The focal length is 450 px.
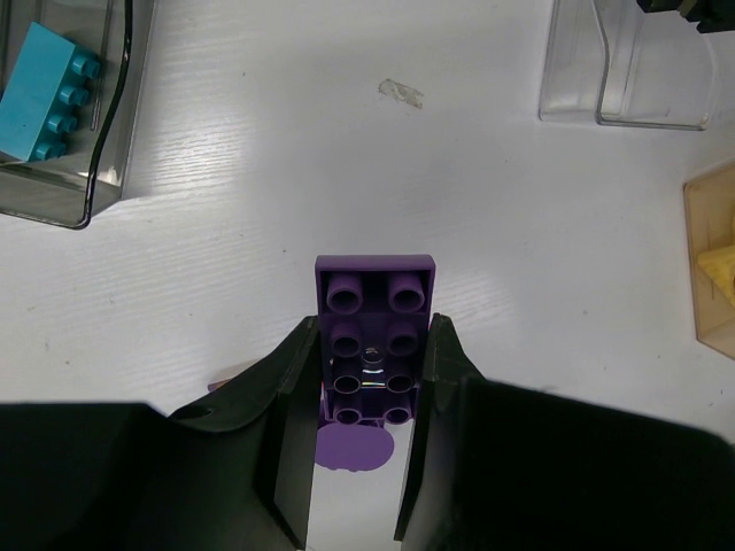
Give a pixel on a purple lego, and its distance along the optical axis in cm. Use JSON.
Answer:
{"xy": [376, 301], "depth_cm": 12.5}

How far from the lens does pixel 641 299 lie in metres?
0.376

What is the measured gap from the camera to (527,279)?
34.6cm

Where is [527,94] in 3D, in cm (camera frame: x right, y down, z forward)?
(10.8, -12.5, 30.2)

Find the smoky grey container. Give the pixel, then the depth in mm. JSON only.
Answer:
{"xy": [106, 172], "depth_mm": 260}

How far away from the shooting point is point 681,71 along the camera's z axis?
0.321 m

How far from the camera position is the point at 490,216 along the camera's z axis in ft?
1.062

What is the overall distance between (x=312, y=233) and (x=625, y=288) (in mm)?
261

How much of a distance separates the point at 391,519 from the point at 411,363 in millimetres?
347

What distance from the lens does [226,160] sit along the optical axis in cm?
27.5

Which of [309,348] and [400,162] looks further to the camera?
[400,162]

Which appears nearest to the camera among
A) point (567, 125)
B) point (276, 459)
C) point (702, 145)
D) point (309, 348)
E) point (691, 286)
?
point (276, 459)

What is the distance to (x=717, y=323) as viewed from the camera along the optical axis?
0.402 metres

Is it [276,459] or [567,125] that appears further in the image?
[567,125]

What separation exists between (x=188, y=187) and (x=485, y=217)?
20.0cm

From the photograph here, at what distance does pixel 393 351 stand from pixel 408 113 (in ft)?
0.681

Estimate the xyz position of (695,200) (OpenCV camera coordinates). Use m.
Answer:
(0.262, -0.063, 0.356)

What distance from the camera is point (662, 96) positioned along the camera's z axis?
0.323 m

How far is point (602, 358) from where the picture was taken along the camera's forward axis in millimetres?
387

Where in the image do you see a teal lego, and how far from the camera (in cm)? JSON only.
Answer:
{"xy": [48, 92], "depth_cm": 21.7}
